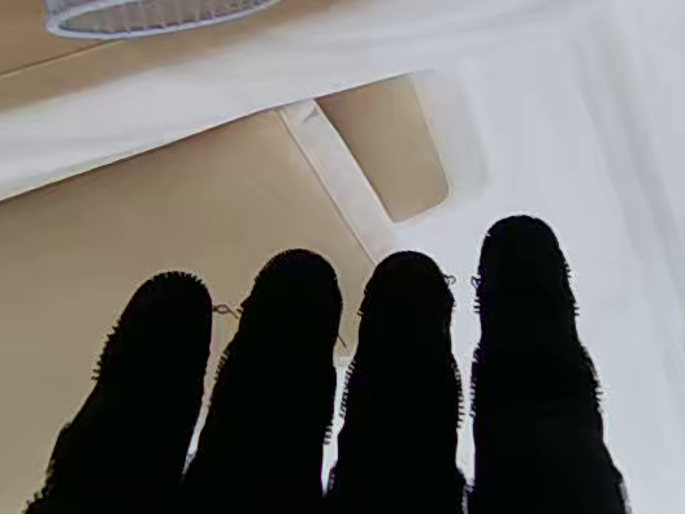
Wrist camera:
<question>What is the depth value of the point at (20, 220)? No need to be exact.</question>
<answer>Somewhere near 20 inches.</answer>
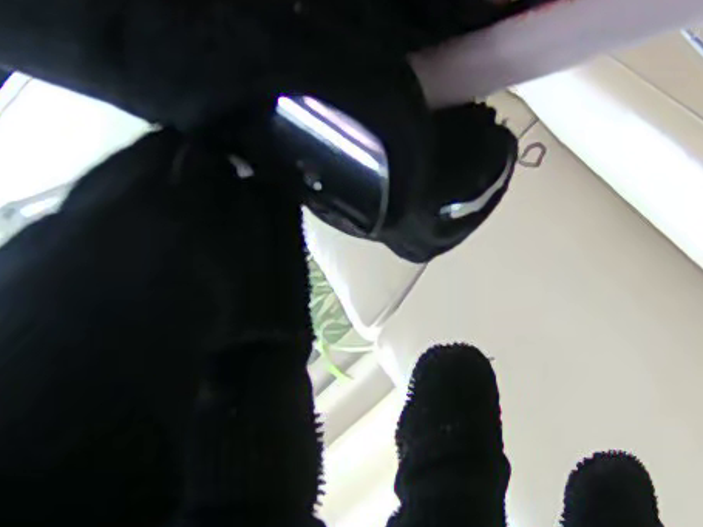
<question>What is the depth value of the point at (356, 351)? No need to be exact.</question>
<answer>Somewhere near 27 inches.</answer>
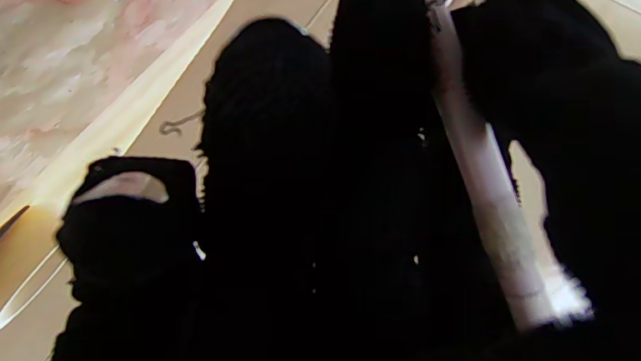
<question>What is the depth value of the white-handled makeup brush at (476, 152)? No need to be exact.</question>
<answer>Somewhere near 3 inches.</answer>
